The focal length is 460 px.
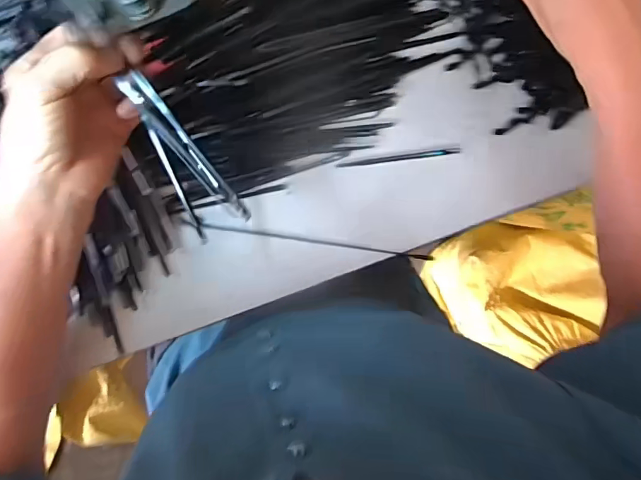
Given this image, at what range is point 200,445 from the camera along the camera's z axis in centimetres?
26.3

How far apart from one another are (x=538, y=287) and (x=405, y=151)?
24.42 inches

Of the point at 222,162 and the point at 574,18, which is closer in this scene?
the point at 574,18

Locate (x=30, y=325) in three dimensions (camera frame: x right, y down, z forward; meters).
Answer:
(-0.175, 0.051, 0.274)

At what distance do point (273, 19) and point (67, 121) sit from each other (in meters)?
0.17

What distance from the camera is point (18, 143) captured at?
0.24m

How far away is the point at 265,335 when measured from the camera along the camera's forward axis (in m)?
0.33

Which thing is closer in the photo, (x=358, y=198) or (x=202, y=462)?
(x=202, y=462)

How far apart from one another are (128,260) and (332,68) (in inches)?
8.33

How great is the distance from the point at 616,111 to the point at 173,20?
0.29m

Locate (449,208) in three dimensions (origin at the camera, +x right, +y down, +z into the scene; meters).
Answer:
(0.103, -0.025, 0.375)

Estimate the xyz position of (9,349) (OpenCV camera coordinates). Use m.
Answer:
(-0.184, 0.065, 0.270)

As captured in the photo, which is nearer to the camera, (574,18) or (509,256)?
(574,18)

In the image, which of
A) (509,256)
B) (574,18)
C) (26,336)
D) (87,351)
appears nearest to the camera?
(574,18)

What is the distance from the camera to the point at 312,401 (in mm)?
269

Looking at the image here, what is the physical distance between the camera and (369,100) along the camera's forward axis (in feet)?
1.19

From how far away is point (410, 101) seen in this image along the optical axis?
364 mm

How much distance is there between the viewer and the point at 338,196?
0.36m

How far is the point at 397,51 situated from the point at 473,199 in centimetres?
13.0

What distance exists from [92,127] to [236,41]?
0.13m

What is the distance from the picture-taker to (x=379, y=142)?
1.194ft

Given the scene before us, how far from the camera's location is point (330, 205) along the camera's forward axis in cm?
36.5

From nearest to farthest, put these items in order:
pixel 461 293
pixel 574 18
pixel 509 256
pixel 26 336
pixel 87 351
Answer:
pixel 574 18 → pixel 26 336 → pixel 87 351 → pixel 509 256 → pixel 461 293
